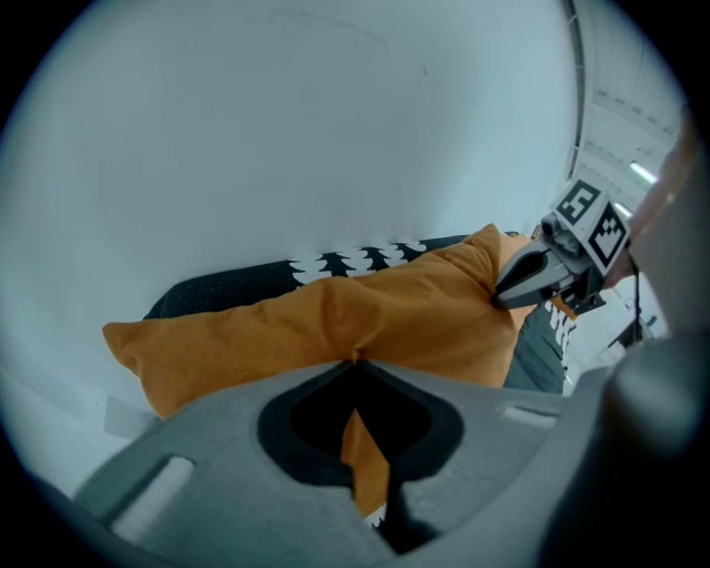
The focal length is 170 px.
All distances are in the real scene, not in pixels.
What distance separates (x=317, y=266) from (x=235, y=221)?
11.3 centimetres

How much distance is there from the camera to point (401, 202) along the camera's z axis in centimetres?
25.4

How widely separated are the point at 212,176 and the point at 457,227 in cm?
49.0

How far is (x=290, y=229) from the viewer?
19.5 centimetres

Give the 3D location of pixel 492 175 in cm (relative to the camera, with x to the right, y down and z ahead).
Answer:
(38.1, -29.1, 33.9)

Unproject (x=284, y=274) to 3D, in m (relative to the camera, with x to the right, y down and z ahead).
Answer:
(-0.087, -0.008, 0.201)

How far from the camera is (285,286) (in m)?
0.192

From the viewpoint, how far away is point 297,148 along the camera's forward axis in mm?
143

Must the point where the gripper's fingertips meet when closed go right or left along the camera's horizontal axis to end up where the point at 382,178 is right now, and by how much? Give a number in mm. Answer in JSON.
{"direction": "right", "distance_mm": 32}

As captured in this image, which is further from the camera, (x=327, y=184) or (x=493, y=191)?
(x=493, y=191)

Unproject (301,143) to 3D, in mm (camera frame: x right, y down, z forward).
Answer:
(-55, -143, 142)

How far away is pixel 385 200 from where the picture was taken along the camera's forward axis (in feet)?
0.779

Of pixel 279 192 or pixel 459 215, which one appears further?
pixel 459 215

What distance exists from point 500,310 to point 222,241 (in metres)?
0.362

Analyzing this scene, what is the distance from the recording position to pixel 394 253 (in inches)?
10.71

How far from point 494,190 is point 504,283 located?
0.408 metres

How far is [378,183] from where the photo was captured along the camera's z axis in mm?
215

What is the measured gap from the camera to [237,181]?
0.133 meters

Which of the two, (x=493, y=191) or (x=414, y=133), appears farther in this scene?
(x=493, y=191)

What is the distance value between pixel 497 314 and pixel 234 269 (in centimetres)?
34.7

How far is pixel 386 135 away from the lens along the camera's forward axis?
6.90 inches

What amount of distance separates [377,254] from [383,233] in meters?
0.043

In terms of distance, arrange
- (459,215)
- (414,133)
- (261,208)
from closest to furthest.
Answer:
(261,208) → (414,133) → (459,215)

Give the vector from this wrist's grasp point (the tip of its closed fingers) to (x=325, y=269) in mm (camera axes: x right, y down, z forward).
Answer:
(-46, -70, 112)

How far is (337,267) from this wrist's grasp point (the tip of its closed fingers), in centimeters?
14.0

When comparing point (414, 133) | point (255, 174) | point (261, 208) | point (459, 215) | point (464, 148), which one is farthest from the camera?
point (459, 215)
